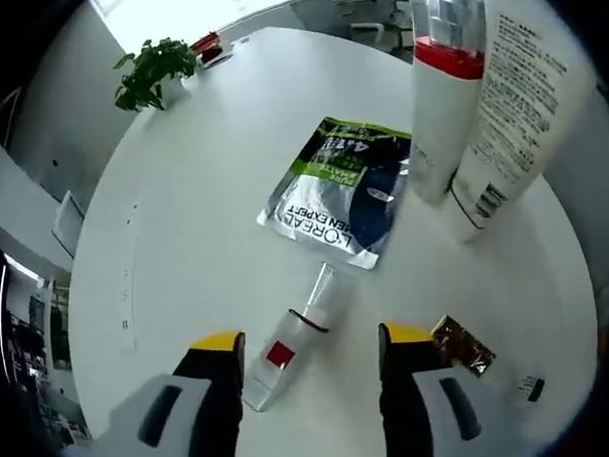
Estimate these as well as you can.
Measured in 3D, the distance from the spot at pixel (362, 233) to the spot at pixel (275, 81) is 0.383 m.
The z-distance from the camera to the spot at pixel (252, 97) is 0.354 m.
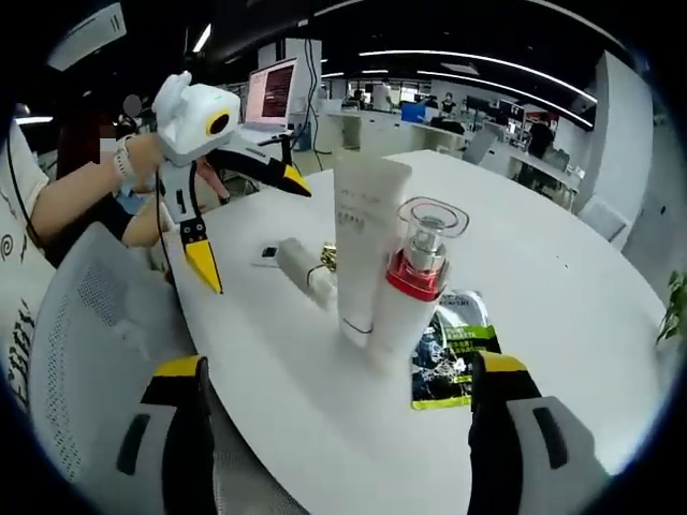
Measured in 3D, the distance from the spot at pixel (353, 130) to the spot at pixel (292, 354) is 3.783 m.
The z-distance from the camera to the spot at pixel (353, 130) is 3.295 m.
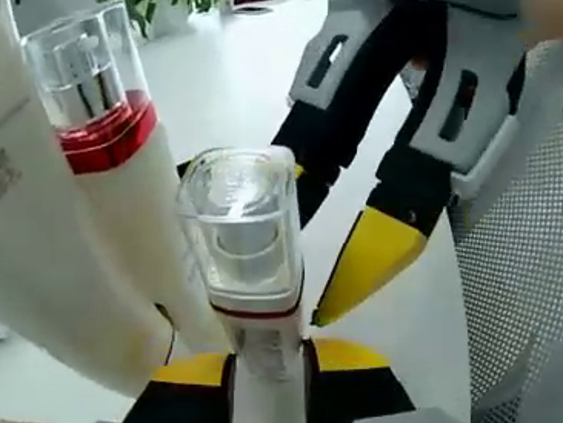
Measured in 3D, the distance from the spot at pixel (468, 143) to the spot at pixel (48, 280) is 0.125 m.
The z-distance from the camera to the spot at pixel (157, 203) is 0.111 m.
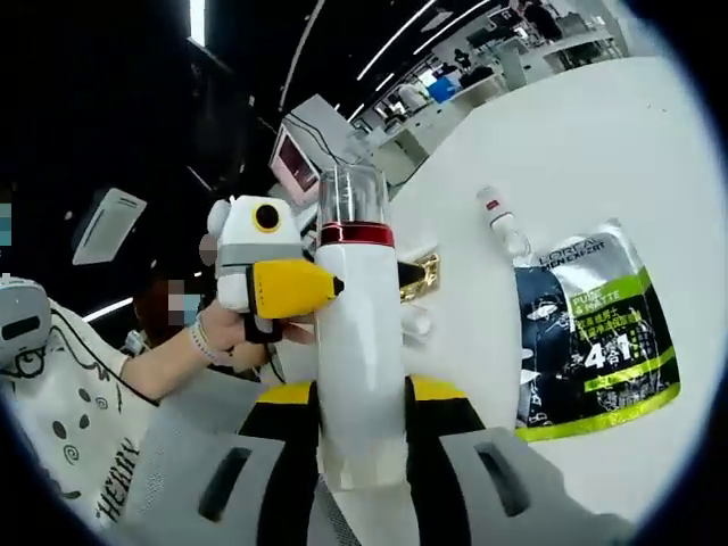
Measured in 3D, the distance from the spot at pixel (482, 216) to the spot at pixel (193, 402) is 0.467 m.
The z-distance from the camera to the spot at pixel (278, 222) is 0.200 m.
